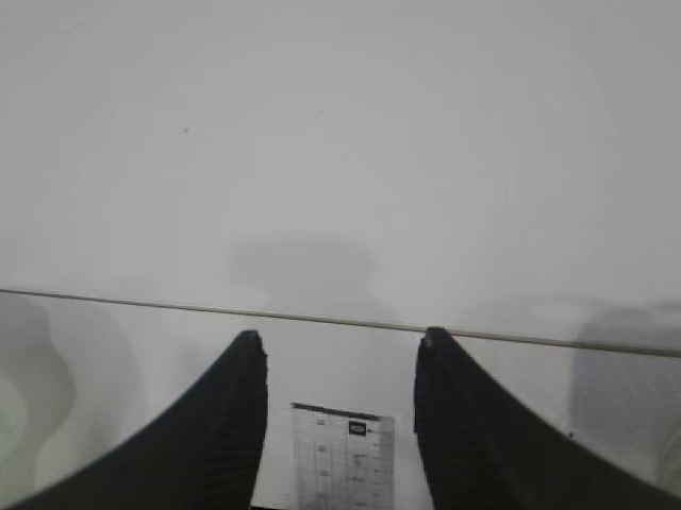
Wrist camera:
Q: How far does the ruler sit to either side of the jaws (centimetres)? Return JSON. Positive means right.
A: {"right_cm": 0.2}
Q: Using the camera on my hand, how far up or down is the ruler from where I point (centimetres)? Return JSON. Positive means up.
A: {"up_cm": -4.4}
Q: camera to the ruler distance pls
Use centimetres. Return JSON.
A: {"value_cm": 15.0}
